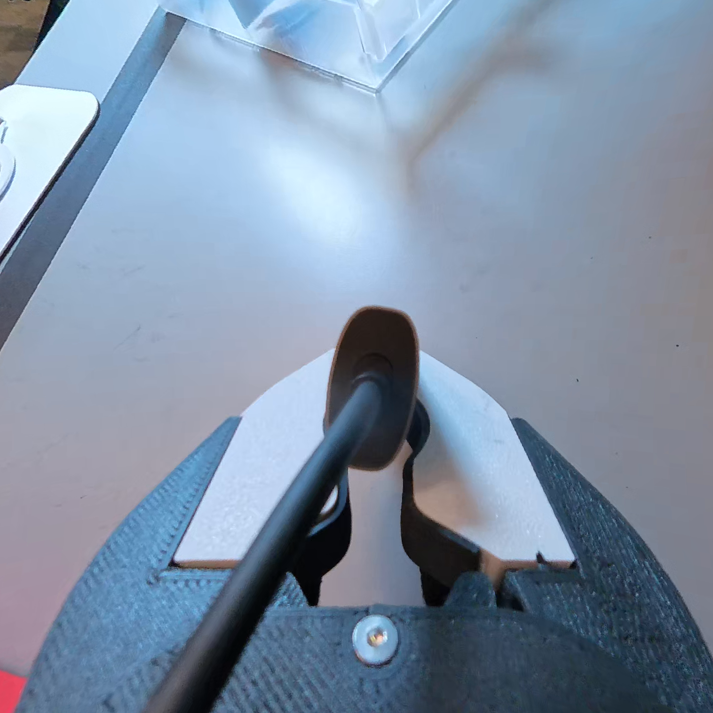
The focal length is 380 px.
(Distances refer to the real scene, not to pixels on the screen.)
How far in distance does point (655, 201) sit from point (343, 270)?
0.158 metres

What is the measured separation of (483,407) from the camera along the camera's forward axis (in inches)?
3.77

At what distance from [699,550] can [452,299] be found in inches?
5.61

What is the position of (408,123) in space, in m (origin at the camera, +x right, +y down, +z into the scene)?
(0.034, -0.144, 0.245)

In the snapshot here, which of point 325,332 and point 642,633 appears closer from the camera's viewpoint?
point 642,633

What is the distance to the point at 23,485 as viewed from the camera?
0.780ft

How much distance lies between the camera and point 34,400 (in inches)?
10.23

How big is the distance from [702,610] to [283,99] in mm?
365

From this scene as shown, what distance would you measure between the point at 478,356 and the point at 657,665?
0.461ft

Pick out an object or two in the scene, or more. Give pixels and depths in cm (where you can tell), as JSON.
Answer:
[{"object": "grey hub", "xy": [374, 359], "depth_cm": 8.1}, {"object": "counter", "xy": [562, 222], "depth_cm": 19.0}, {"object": "clear organizer box", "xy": [317, 2]}]

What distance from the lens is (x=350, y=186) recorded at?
9.51 inches

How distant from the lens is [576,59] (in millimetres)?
221

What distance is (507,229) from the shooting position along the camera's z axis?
19.8 cm

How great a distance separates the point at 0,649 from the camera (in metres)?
0.203

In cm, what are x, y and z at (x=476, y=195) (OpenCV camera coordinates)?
(6.7, -8.8, 21.1)

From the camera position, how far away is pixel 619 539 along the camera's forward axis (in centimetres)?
6.2

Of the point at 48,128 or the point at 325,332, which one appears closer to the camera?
the point at 325,332
